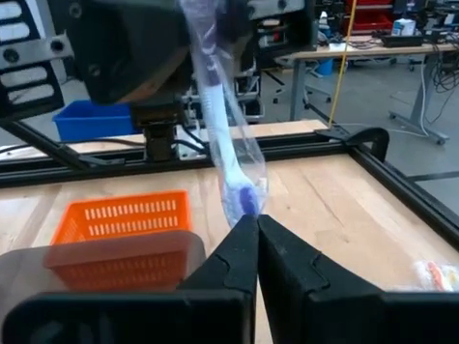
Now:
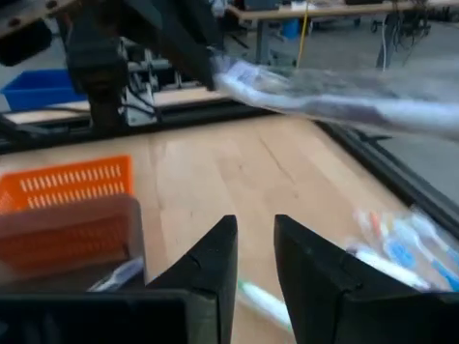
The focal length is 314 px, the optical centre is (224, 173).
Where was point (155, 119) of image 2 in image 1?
[204, 155]
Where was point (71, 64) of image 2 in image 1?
[133, 104]
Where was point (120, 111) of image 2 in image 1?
[172, 146]
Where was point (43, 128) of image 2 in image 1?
[102, 158]
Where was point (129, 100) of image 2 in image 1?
[179, 135]
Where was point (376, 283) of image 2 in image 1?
on the gripper
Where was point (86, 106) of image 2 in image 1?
[140, 140]
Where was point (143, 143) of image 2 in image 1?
[193, 177]
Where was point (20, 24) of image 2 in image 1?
moved
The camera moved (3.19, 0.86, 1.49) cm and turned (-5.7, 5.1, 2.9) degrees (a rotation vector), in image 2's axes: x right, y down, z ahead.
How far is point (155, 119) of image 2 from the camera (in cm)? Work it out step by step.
In image 1: (204, 155)
Lens distortion: small
Corrected for the turn = (204, 155) rotated by (5.7, -5.1, -2.9) degrees = (174, 125)
Disparity in x = 174 − 155 = 19 px
Pixels from centre = 174 − 224 = -50 px
Depth = (focal length × move right − pixels from centre × move ahead) ÷ disparity = (314 × 3.19 − (-50) × 1.49) ÷ 19 = (1001.66 − (-74.5)) ÷ 19 = 1076.16 ÷ 19 = 56.6 cm
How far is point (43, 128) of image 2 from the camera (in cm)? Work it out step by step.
In image 1: (102, 158)
Lens distortion: small
Corrected for the turn = (102, 158) rotated by (5.7, -5.1, -2.9) degrees = (66, 132)
Disparity in x = 66 − 43 = 23 px
Pixels from centre = 66 − 224 = -158 px
Depth = (focal length × move right − pixels from centre × move ahead) ÷ disparity = (314 × 3.19 − (-158) × 1.49) ÷ 23 = (1001.66 − (-235.42)) ÷ 23 = 1237.08 ÷ 23 = 53.8 cm
